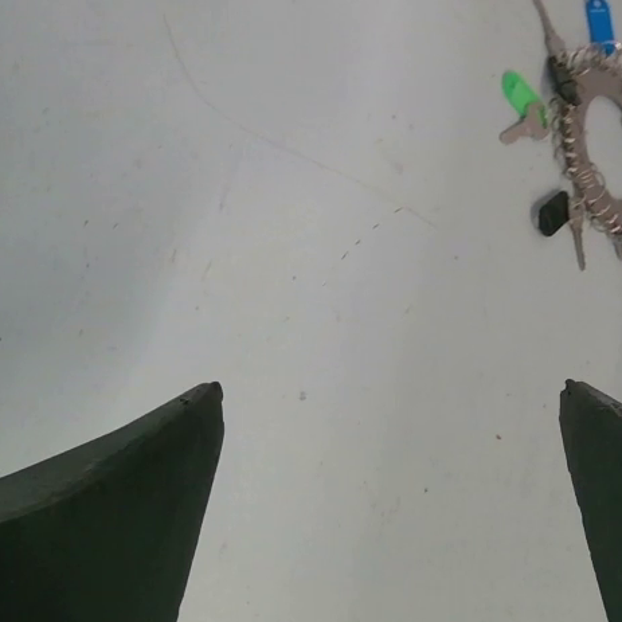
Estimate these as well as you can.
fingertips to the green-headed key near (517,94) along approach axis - 28.5 cm
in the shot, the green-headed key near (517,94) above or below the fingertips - above
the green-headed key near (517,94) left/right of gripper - right
